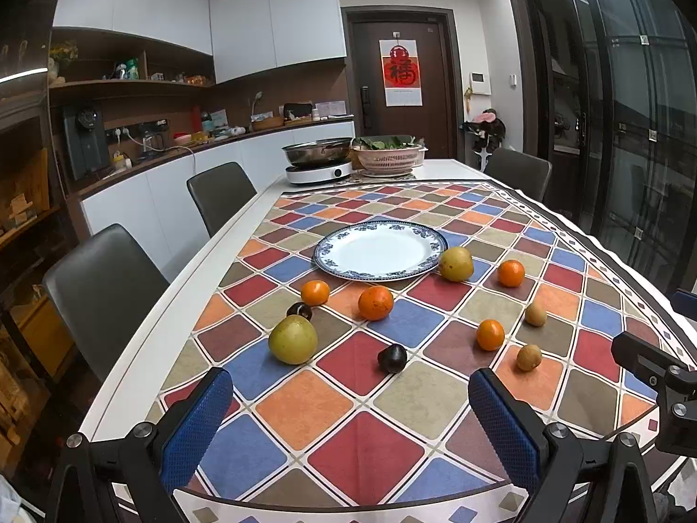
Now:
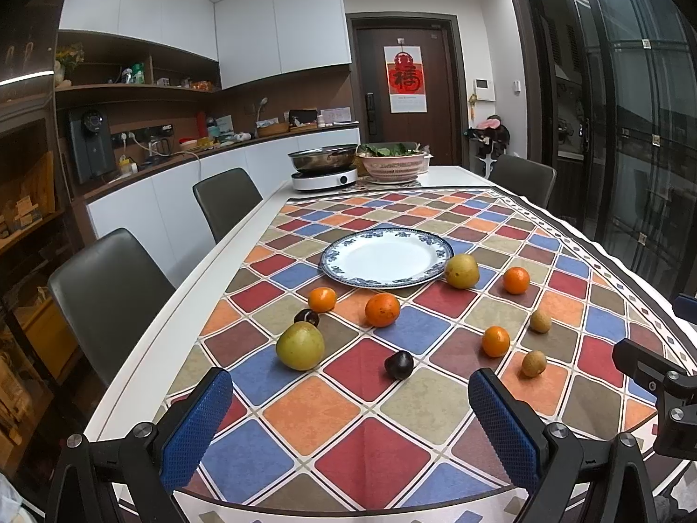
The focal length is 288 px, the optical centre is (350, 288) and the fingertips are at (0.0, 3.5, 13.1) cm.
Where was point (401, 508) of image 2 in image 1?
[395, 504]
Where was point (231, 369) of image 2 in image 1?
[225, 365]
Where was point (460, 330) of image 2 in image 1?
[454, 323]
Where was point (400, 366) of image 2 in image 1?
[393, 359]
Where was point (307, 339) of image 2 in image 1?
[300, 333]
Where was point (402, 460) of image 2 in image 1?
[396, 454]
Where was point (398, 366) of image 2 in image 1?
[391, 359]
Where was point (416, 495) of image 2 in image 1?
[410, 490]
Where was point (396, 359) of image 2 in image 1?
[389, 352]
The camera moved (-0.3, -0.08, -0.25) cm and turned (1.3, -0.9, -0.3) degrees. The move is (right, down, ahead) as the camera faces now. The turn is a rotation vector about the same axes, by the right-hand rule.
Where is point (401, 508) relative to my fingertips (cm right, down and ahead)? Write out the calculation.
In image 1: (395, 504)
Lens distortion: too large to triangulate
Estimated depth ≈ 15.7 cm
Right of the camera ≈ 3.6 cm
Down from the camera ≈ 15.5 cm
Offset = (right, down, depth) − fingertips = (3.6, 15.5, 15.7) − (0.0, 3.5, 13.1) = (3.6, 12.0, 2.6) cm
Between the fingers? no
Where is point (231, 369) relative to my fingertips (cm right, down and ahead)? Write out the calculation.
In image 1: (225, 365)
Lens distortion: too large to triangulate
Estimated depth ≈ 29.4 cm
Right of the camera ≈ -13.4 cm
Down from the camera ≈ 9.1 cm
Offset = (right, down, depth) − fingertips = (-13.4, 9.1, 29.4) − (0.0, 3.5, 13.1) = (-13.4, 5.6, 16.3) cm
Between the fingers? no
